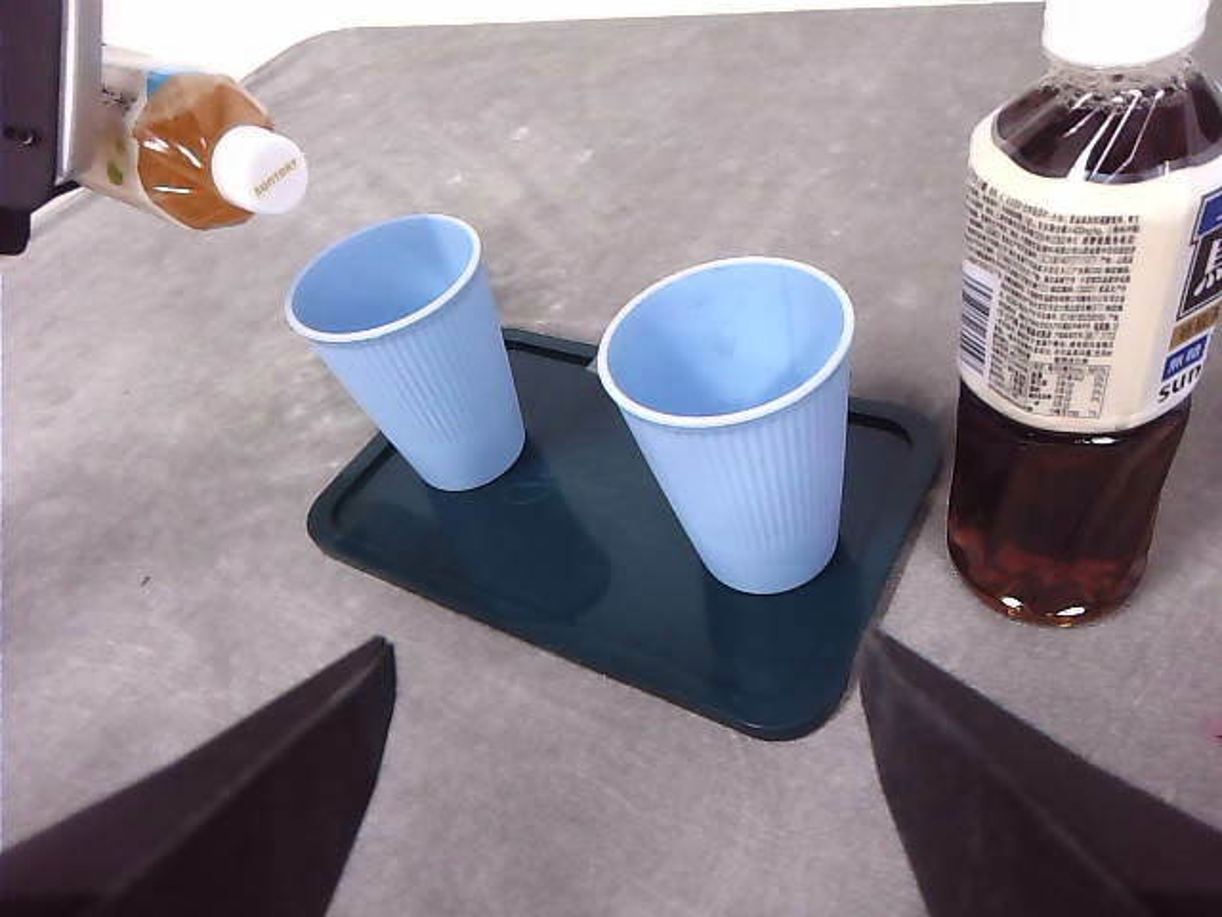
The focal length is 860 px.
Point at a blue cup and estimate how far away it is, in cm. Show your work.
Position in the image: (396, 287)
Edge pixels: (348, 238), (522, 442)
Span in the image = √((522 − 348)² + (442 − 238)²) = 268 px
Actual span ≈ 11.7 cm
Depth = focal length × actual span ÷ span in the image = 860 × 11.7 ÷ 268 = 37.5 cm
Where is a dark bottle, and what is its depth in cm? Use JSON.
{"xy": [1093, 268], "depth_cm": 19.6}
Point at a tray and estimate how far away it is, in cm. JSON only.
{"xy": [566, 554], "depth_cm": 36.6}
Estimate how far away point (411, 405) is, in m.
0.357
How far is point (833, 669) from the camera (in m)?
0.302
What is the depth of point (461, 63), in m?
0.779
